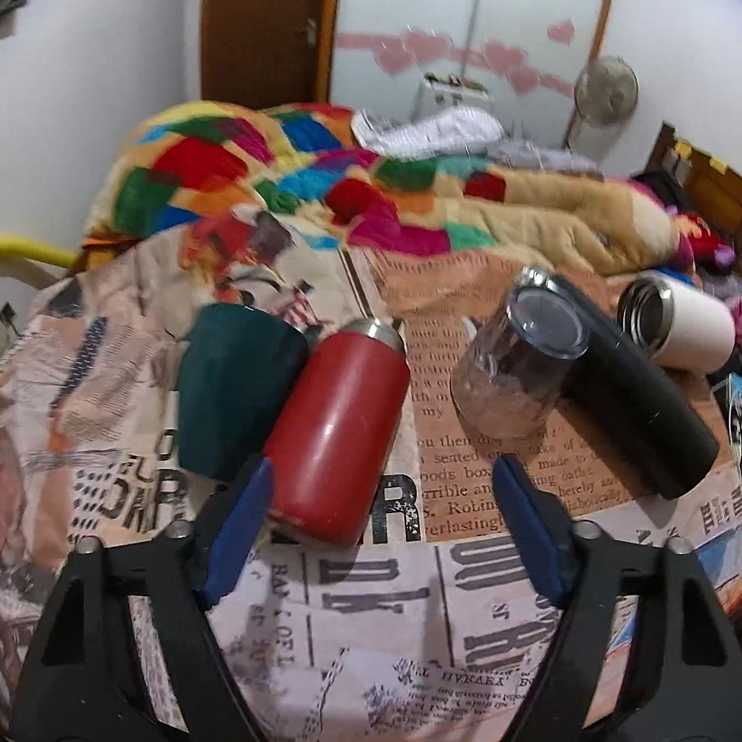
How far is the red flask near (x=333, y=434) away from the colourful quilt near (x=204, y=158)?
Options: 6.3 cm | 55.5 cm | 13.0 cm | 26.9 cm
55.5 cm

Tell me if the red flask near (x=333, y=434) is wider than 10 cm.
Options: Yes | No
No

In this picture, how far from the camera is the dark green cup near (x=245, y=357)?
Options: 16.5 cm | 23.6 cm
16.5 cm

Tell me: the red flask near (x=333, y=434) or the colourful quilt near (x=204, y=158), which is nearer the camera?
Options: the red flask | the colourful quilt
the red flask

